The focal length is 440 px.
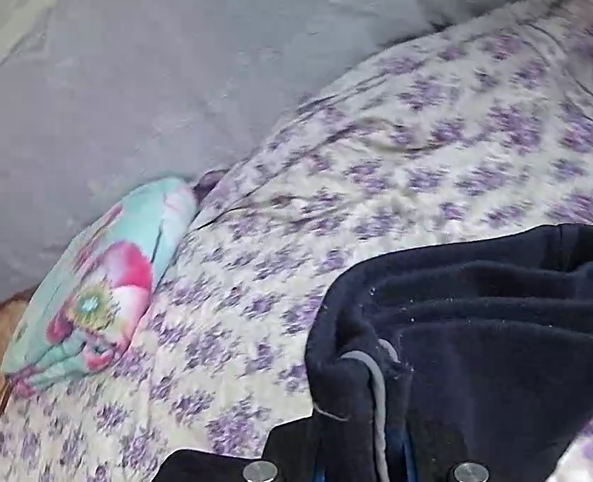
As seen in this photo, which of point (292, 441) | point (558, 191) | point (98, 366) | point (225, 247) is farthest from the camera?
point (225, 247)

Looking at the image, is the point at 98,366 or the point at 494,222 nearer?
the point at 494,222

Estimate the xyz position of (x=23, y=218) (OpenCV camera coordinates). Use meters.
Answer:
(-0.737, -0.072, 1.000)

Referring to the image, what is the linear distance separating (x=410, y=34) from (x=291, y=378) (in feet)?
1.94

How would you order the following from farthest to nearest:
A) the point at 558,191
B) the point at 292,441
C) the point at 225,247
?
the point at 225,247
the point at 558,191
the point at 292,441

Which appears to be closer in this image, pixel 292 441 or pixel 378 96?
pixel 292 441

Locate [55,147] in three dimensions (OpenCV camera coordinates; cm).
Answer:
(-56.3, -22.0, 88.0)

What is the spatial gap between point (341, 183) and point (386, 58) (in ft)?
0.74

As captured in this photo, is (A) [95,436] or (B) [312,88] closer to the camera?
(A) [95,436]

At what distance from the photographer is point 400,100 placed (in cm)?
62.4

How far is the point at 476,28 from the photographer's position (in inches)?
23.49

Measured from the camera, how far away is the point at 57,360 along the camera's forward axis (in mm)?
647

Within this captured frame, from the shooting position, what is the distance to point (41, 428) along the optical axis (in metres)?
0.57

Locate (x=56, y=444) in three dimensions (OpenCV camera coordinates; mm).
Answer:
(-366, 283, 520)

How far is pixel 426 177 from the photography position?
0.55m

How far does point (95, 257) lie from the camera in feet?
2.30

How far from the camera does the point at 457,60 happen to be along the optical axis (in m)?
0.59

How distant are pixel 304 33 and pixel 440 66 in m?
0.24

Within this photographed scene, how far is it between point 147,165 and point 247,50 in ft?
1.12

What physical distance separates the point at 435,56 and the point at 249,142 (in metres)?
0.39

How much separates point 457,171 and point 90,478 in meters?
0.60

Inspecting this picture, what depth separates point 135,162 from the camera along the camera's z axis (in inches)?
35.76

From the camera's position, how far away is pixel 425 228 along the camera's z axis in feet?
1.55
